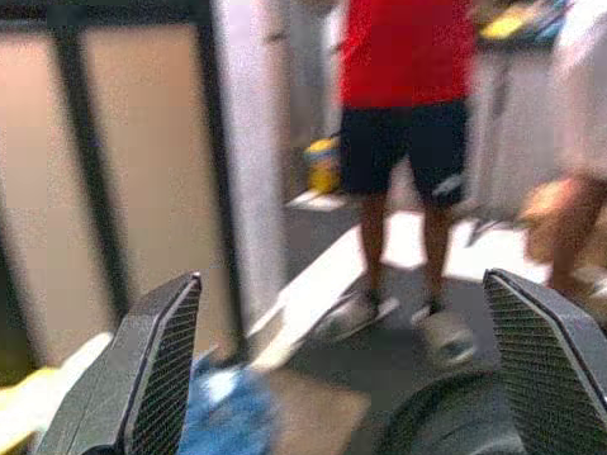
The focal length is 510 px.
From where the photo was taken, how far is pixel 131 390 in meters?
0.073

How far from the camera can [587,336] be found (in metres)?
0.083

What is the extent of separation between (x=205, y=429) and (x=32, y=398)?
17.4 centimetres

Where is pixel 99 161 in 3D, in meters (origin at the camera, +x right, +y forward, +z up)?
(-0.378, 0.934, 0.122)

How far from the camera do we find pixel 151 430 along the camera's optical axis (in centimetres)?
7.6

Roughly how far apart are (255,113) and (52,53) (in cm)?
51.6

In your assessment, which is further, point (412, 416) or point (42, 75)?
point (42, 75)

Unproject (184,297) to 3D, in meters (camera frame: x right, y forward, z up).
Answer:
(-0.023, 0.098, -0.013)

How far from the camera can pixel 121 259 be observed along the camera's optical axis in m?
1.003

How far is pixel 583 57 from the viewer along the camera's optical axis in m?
1.235

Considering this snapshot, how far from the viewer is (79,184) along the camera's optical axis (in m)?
0.910

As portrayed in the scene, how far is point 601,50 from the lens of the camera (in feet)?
3.919

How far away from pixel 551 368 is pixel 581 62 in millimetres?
1390

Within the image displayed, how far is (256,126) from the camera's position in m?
1.269

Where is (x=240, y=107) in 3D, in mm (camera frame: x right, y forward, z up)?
(-151, 1207, 285)

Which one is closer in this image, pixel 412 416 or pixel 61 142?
pixel 412 416

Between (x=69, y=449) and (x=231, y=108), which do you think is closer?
(x=69, y=449)

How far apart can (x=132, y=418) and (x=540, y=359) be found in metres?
0.068

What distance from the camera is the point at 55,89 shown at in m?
0.852

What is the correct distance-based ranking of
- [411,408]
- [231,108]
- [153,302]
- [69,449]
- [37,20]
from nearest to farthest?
[69,449] < [153,302] < [411,408] < [37,20] < [231,108]

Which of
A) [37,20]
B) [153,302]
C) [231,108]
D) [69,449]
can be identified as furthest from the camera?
[231,108]

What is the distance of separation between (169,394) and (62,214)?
0.907 m
